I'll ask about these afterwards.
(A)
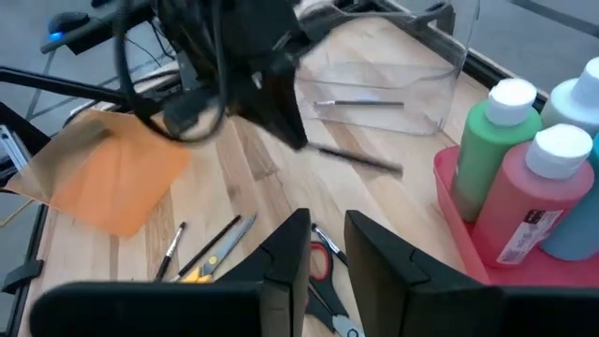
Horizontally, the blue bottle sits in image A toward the right.
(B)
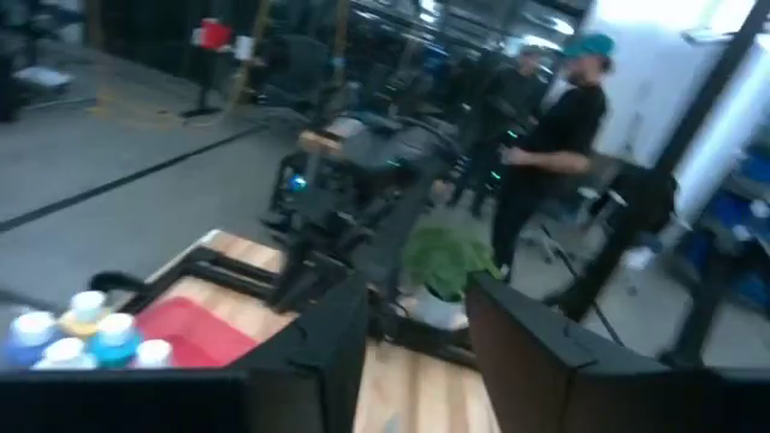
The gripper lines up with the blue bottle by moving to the left.
